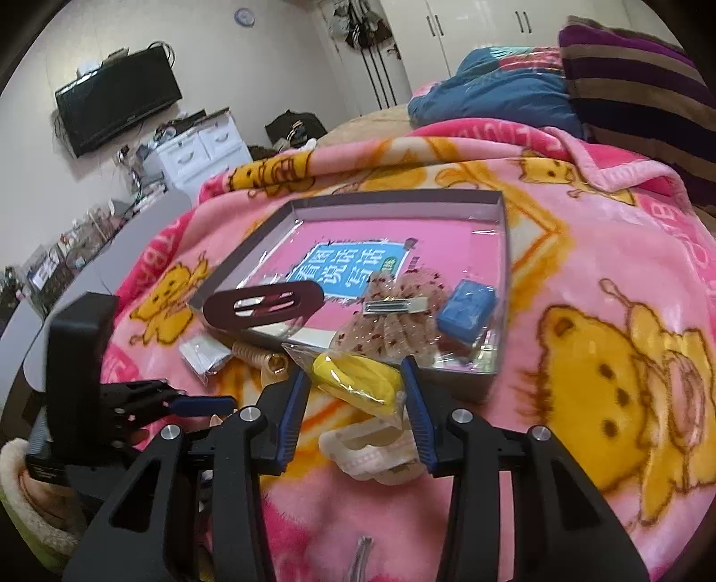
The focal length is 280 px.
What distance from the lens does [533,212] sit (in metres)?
0.271

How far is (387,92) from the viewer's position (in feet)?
8.234

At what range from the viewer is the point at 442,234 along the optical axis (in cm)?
28.9

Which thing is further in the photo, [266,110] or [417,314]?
[266,110]

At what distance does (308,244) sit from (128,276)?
1.367 ft

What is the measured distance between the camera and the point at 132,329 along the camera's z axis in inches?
13.40

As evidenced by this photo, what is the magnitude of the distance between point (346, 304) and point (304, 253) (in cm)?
12.1

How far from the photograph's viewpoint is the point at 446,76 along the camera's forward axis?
69.20 inches

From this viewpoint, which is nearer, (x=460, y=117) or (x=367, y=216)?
(x=367, y=216)

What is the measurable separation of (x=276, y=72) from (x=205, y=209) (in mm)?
2331

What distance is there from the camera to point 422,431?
0.076 meters

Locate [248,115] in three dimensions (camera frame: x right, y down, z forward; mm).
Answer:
(-861, -1432, 1724)

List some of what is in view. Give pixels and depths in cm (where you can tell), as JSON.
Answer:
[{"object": "blue box", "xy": [466, 309], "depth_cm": 17.6}, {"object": "bagged yellow bangle", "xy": [358, 381]}]

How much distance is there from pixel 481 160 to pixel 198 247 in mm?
542

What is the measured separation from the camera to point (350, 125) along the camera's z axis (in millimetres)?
1120

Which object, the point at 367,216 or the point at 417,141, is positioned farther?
the point at 417,141

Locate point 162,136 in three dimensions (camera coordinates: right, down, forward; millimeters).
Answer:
(-1081, -885, 1045)

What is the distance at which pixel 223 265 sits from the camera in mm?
313
